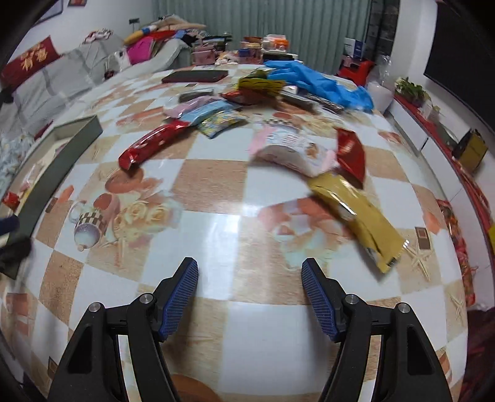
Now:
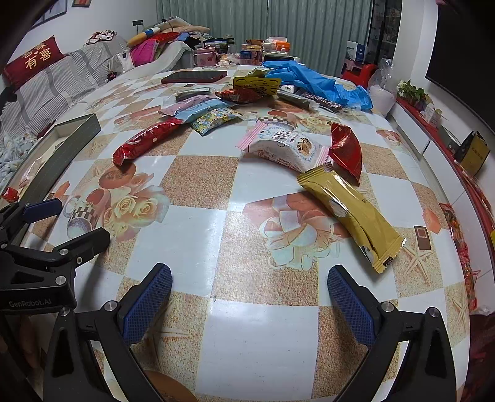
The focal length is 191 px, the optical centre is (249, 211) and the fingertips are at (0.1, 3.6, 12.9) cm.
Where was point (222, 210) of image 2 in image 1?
[235, 215]
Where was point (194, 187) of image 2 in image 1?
[206, 192]
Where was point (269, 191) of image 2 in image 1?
[280, 196]
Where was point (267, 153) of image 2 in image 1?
[276, 157]
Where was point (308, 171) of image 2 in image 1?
[316, 176]
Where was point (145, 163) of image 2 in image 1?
[152, 167]
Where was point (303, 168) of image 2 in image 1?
[312, 173]
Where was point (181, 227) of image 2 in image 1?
[195, 232]
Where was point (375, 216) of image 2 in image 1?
[379, 219]
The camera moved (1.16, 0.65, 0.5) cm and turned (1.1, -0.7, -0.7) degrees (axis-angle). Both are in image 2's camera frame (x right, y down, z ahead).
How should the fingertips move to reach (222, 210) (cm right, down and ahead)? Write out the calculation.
Match in image 1: (235, 215)
Lens distortion: too large to triangulate
Depth by eye ≈ 13.9 cm
Right of the camera = (x - centre x) × depth / focal length = (222 - 249) × 13.9 / 191 = -2.0 cm
Down from the camera = (y - centre y) × depth / focal length = (210 - 211) × 13.9 / 191 = -0.1 cm
From the fingertips = (right, down, depth) - fingertips = (-2.0, -0.1, 13.9) - (0.1, 3.6, 12.9) = (-2.1, -3.7, 1.0) cm
Between the fingers? no
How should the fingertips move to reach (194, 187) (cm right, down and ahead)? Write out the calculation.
Match in image 1: (206, 192)
Lens distortion: small
Without the rotation = (206, 192) rotated by (-1.1, 0.7, 0.7) degrees = (209, 195)
Parallax in x = 209 - 194 = 15 px
Pixels from centre = 209 - 249 = -40 px
Depth = (focal length × move right - pixels from centre × move ahead) / parallax = (191 × 1.16 - (-40) × 0.5) / 15 = (221.56 - (-20)) / 15 = 241.56 / 15 = 16.1 cm
Right of the camera ≈ -4.8 cm
Down from the camera ≈ -2.1 cm
From the fingertips = (right, down, depth) - fingertips = (-4.8, -2.1, 16.1) - (0.1, 3.6, 12.9) = (-4.9, -5.7, 3.2) cm
Between the fingers? no
